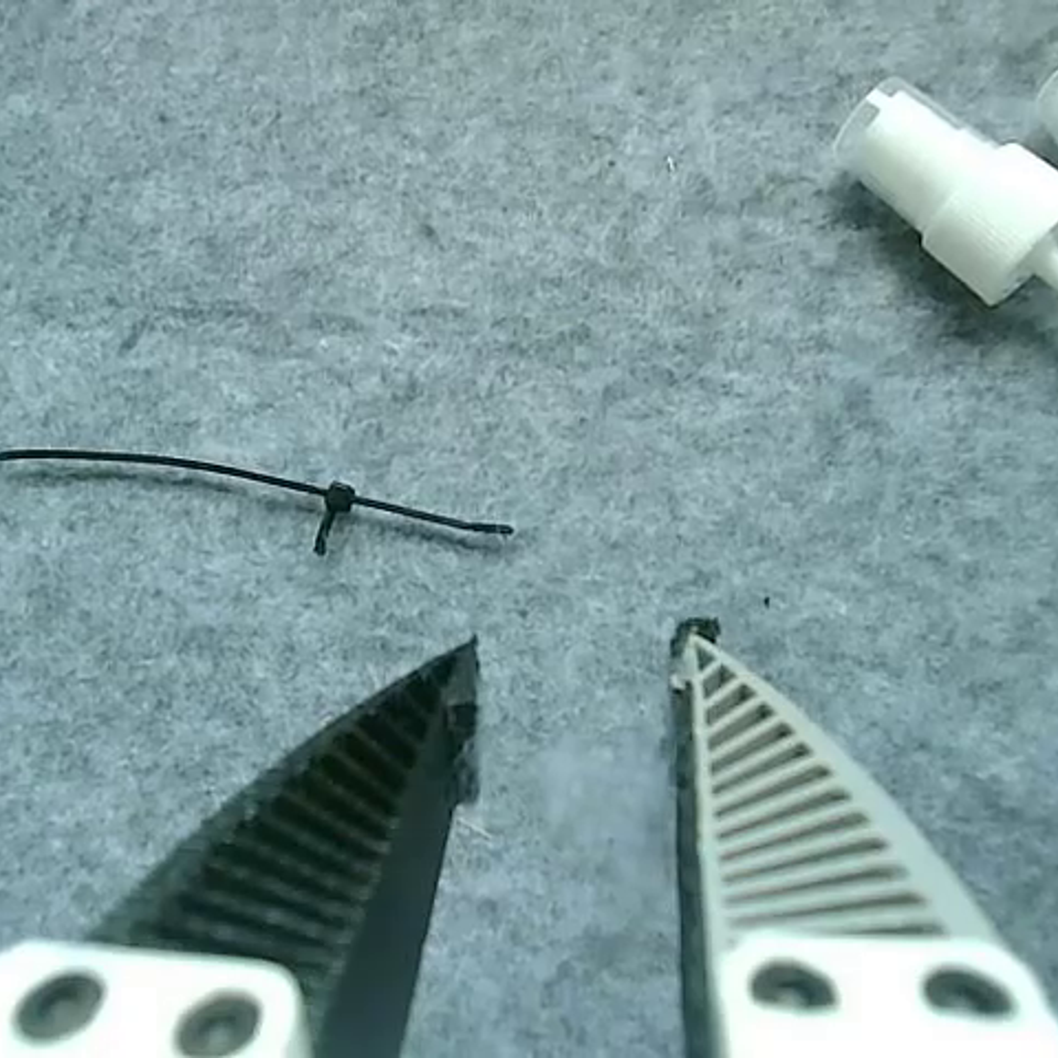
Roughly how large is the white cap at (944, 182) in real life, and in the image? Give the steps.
True size: about 4.4 cm
Opposite edges: (850, 116), (1054, 259)
Size in pixels = sqrt((1054 - 850)^2 + (259 - 116)^2) = 249 px
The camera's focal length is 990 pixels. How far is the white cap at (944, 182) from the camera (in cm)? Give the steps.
Distance = focal length * true size / size in pixels = 990 * 4.4 / 249 = 17.5 cm
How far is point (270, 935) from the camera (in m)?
0.09
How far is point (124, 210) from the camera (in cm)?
22.1
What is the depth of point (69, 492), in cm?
20.7
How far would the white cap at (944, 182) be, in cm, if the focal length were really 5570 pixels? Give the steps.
Distance = focal length * true size / size in pixels = 5570 * 4.4 / 249 = 98.4 cm
